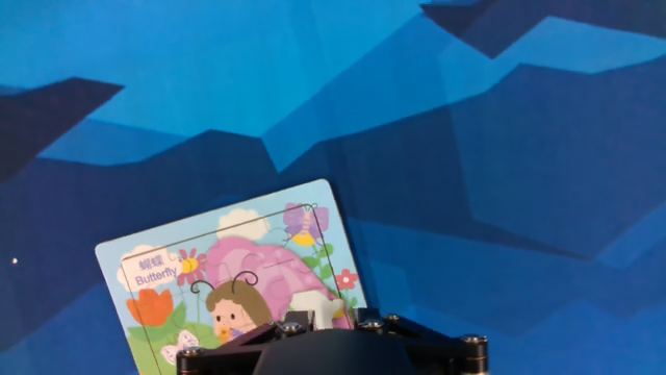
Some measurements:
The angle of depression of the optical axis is 85 degrees.
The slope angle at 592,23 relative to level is 0 degrees.
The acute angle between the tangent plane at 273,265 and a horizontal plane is 1 degree.
